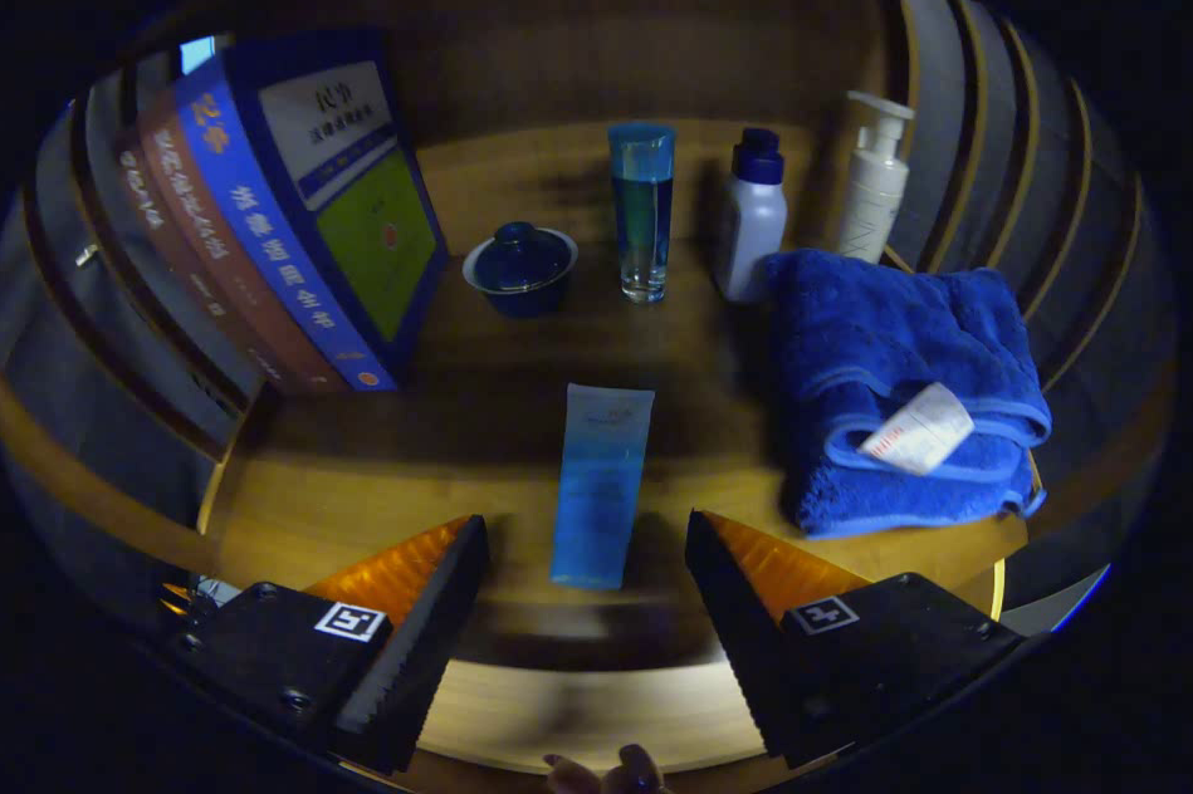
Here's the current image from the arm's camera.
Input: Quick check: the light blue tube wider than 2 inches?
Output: No
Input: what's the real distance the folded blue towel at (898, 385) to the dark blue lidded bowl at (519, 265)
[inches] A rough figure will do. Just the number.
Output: 8
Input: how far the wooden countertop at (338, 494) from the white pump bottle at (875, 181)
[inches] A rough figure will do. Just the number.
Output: 16
